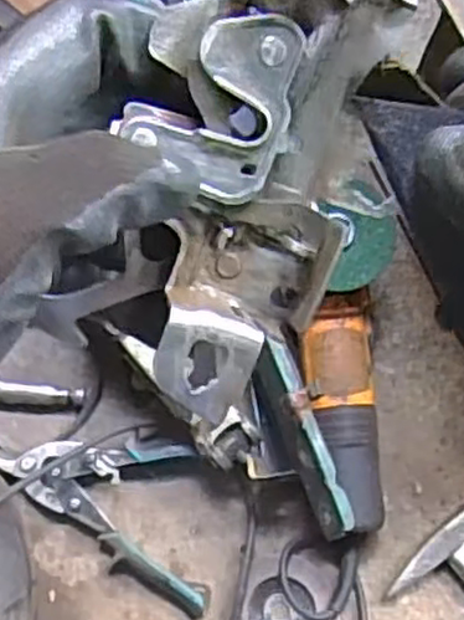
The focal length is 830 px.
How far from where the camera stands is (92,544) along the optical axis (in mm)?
702

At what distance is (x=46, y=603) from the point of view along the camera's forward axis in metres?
0.681

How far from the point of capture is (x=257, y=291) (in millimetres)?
268

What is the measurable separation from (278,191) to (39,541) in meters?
0.522

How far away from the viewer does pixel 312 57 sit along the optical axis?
250 millimetres

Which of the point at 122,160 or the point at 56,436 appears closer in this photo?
the point at 122,160

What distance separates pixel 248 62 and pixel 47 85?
0.057 metres

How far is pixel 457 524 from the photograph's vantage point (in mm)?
695

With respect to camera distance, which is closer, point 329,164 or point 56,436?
point 329,164

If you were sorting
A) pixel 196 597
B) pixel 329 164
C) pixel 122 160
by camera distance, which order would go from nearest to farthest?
pixel 122 160 < pixel 329 164 < pixel 196 597

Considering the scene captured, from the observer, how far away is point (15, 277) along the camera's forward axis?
0.191 m

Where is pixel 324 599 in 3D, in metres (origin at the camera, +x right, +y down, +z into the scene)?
(0.077, 0.241, 0.686)

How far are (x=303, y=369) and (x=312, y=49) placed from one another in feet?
1.555

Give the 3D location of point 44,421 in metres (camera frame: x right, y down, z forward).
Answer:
(-0.169, 0.100, 0.737)

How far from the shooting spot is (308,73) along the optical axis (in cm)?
25.2

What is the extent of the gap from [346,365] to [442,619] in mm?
228

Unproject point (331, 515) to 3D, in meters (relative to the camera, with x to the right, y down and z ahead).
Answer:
(0.075, 0.153, 0.619)

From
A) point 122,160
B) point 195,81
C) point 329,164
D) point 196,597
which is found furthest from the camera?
point 196,597

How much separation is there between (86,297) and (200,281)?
3.7 cm

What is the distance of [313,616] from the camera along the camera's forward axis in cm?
67.8

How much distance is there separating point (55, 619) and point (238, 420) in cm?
22.8

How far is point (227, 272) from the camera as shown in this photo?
0.263m

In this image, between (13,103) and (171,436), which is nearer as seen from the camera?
(13,103)
